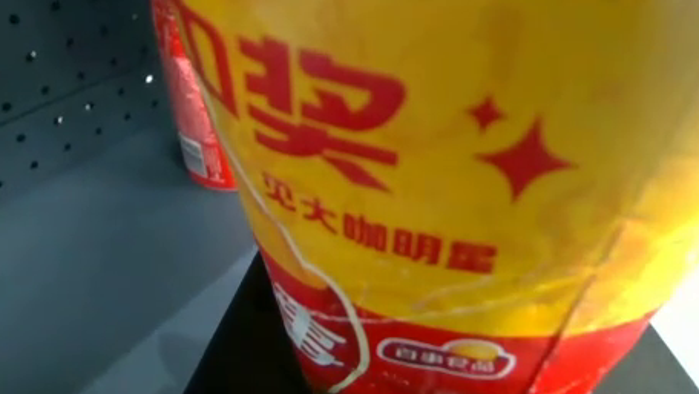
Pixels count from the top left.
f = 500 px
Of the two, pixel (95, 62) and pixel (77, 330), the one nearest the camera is pixel (77, 330).
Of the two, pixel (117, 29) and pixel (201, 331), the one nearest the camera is pixel (201, 331).
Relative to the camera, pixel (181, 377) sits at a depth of 29.1 centimeters.
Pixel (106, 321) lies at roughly 31.0 centimeters from the camera.
